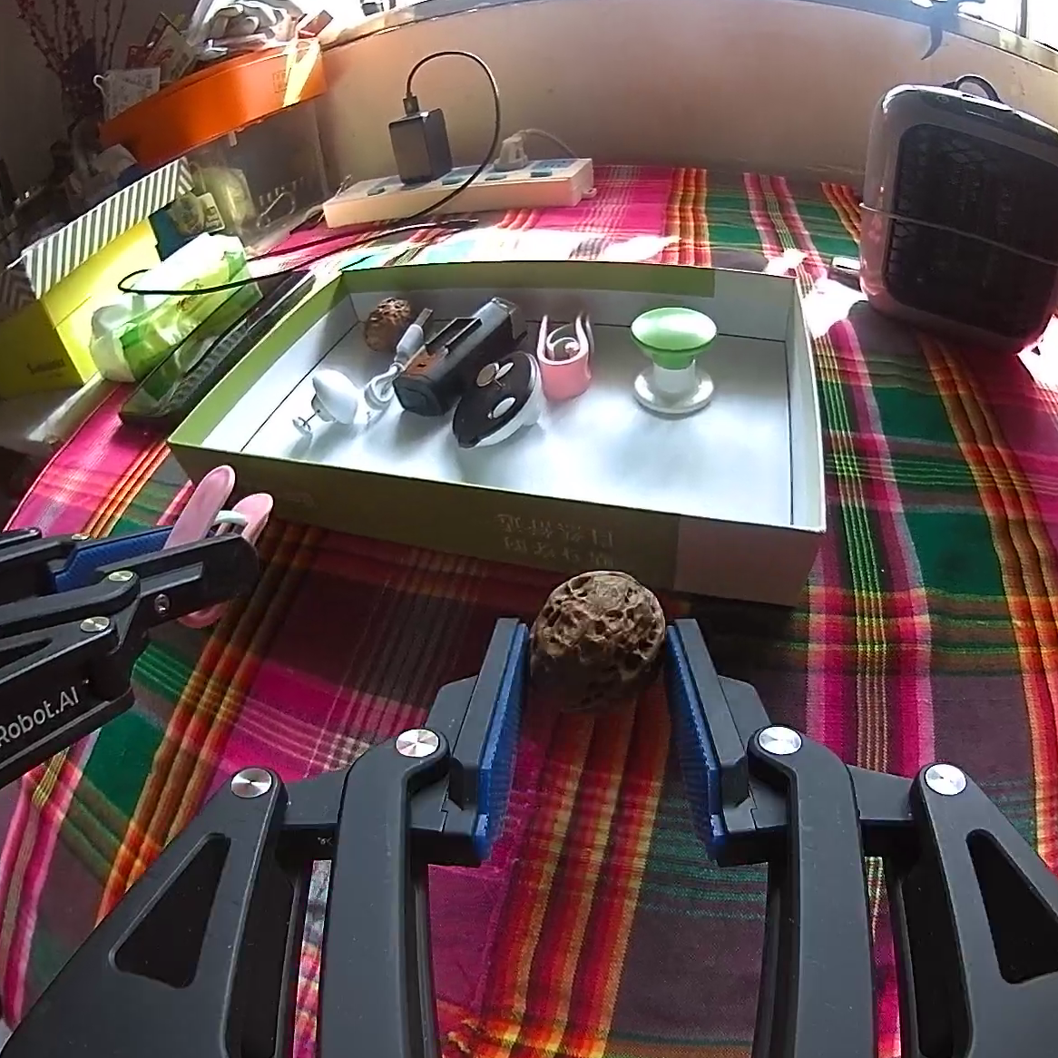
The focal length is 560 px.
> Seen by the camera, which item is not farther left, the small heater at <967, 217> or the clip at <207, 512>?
The small heater
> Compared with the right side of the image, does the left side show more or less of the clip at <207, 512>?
More
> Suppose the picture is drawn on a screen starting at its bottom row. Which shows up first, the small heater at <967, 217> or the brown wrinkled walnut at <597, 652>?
The brown wrinkled walnut
